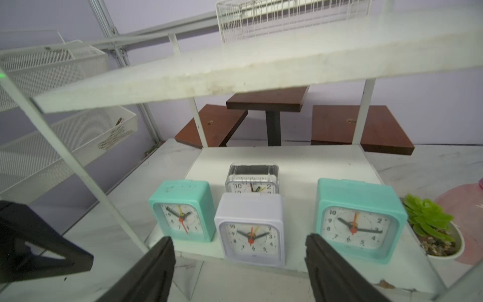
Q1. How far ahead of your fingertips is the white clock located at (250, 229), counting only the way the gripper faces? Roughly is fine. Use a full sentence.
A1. Along where the gripper points, the separation between its tips and the white clock located at (250, 229) is 5 cm.

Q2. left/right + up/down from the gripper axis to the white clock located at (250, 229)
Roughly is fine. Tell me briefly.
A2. You'd move 1 cm to the right and 4 cm down.

